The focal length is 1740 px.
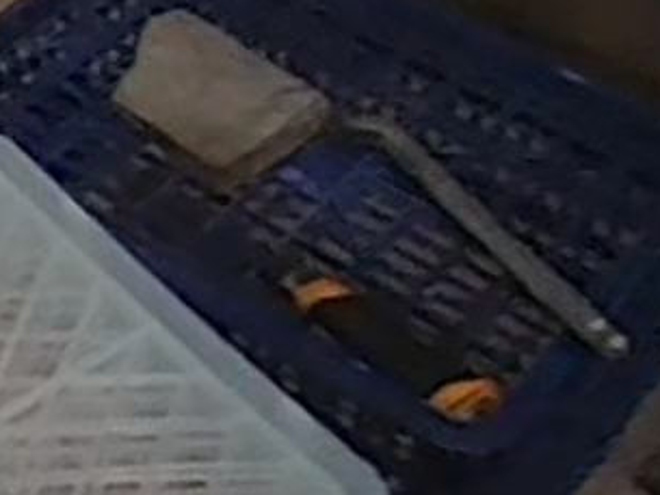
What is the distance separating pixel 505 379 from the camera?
1.017 m

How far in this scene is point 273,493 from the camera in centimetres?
75.2

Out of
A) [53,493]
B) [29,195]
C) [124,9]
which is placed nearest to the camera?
[53,493]

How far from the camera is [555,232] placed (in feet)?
3.714

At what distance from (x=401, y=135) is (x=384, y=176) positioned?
40 millimetres

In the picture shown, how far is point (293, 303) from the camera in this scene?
1031 mm

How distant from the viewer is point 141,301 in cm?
81.4

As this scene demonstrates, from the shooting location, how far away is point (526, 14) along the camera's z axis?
1.565 meters

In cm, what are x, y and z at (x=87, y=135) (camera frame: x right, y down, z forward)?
(-15.9, -7.4, 113.1)

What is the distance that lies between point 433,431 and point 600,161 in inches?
10.26

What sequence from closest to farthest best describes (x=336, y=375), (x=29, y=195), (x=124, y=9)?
1. (x=29, y=195)
2. (x=336, y=375)
3. (x=124, y=9)

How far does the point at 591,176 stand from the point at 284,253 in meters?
0.219

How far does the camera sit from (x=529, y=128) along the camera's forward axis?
1.169 m

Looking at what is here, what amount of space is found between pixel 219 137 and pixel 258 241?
10.3 centimetres

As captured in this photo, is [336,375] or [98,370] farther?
[336,375]

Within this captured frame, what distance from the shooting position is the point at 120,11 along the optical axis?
4.110 ft

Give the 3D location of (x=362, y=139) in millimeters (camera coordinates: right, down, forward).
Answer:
(21, -71, 1143)

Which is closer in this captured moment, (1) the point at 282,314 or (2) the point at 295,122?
(1) the point at 282,314

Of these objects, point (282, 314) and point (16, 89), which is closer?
point (282, 314)

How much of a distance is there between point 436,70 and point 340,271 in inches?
8.06

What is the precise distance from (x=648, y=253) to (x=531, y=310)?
0.193 metres

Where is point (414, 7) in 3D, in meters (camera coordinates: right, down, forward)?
(0.060, -0.171, 1.240)

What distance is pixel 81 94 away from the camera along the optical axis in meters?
1.157
